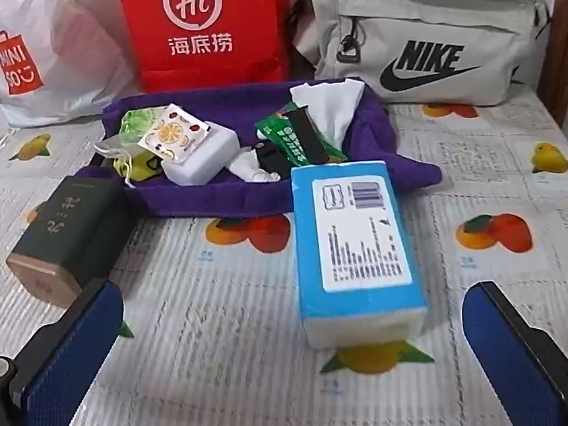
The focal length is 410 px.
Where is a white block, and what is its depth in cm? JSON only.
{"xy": [203, 157], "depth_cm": 43.6}
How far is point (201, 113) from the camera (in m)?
0.560
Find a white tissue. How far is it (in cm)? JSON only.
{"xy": [328, 104], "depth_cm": 48.0}
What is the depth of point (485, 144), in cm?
48.5
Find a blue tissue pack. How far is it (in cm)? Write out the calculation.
Location: (355, 246)
Endpoints: (296, 261), (409, 245)
Size in pixels = sqrt((409 - 296)^2 + (261 - 245)^2) = 114 px
True size: about 8.7 cm
Distance = focal length * true size / size in pixels = 410 * 8.7 / 114 = 31.3 cm
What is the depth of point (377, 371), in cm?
27.7
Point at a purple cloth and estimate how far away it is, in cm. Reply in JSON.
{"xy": [220, 197], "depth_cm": 39.6}
